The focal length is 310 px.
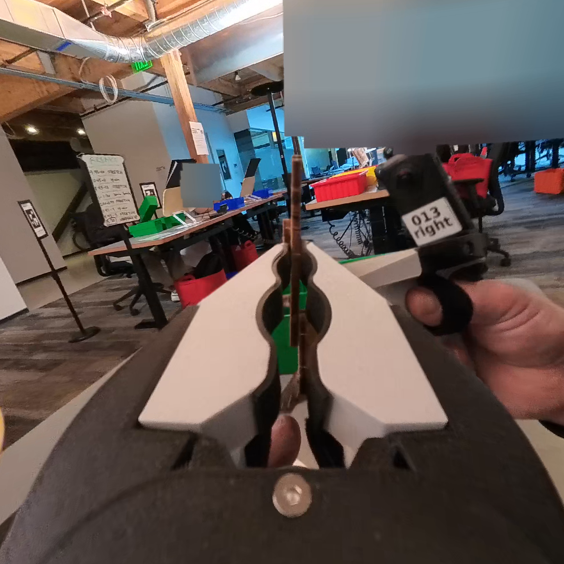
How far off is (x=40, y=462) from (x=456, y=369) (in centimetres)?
54.2

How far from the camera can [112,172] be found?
155.1 centimetres

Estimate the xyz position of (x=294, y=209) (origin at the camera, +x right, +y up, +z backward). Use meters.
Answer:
(0.005, 0.029, -0.124)

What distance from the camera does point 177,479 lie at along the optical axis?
2.06 inches

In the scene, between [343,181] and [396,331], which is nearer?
[396,331]

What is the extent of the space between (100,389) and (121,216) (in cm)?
172.9

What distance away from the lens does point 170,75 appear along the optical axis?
4206 millimetres

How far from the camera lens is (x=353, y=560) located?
0.141 ft

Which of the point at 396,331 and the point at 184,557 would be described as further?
the point at 396,331

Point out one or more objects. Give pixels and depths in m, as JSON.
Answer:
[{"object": "red bin", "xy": [342, 185], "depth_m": 1.679}, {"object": "orange box", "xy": [556, 179], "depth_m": 3.748}, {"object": "green bin", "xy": [153, 226], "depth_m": 2.751}]

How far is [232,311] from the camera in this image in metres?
0.093

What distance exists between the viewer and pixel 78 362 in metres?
2.398

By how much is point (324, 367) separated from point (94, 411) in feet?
0.165

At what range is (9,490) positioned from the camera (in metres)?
0.392

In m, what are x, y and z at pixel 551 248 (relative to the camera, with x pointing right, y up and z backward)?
(2.086, 0.259, -2.330)

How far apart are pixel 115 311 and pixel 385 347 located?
3795 millimetres

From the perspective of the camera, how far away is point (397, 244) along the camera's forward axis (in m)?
2.700

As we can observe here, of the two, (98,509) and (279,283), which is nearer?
(98,509)
